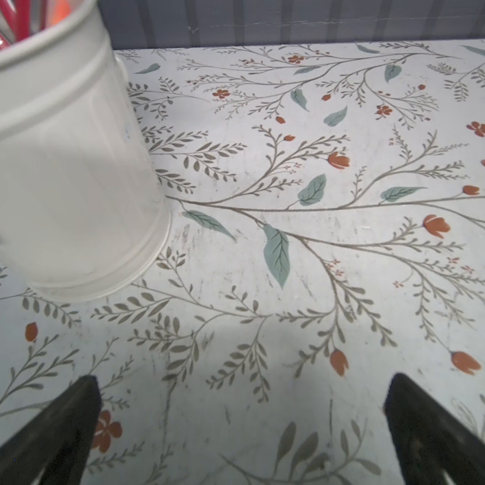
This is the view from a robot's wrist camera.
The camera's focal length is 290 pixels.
[INFO] tool-frame planar fingertip move to the pen cup: 74mm left, 68mm up.
